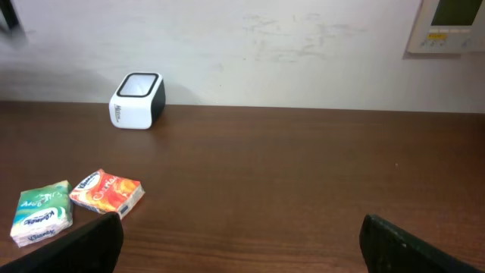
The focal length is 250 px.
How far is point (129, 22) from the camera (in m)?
0.551
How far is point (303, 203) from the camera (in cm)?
33.8
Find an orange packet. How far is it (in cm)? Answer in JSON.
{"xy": [107, 192], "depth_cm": 31.0}
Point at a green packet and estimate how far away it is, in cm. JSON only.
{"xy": [42, 218], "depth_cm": 27.7}
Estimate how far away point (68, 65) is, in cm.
60.9
